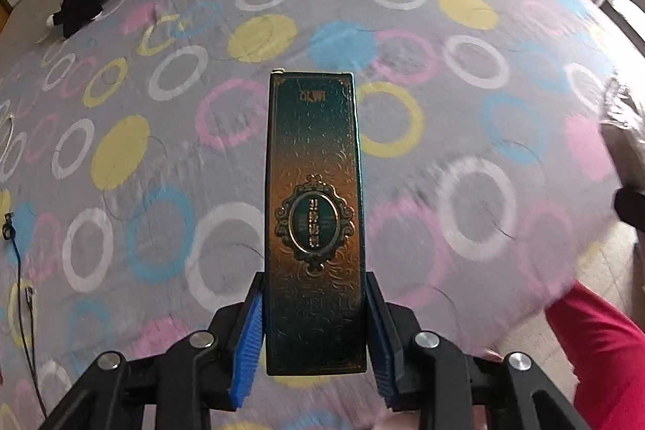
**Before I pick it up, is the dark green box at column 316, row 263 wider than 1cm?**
Yep.

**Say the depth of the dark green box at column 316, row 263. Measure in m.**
Approximately 0.106m.

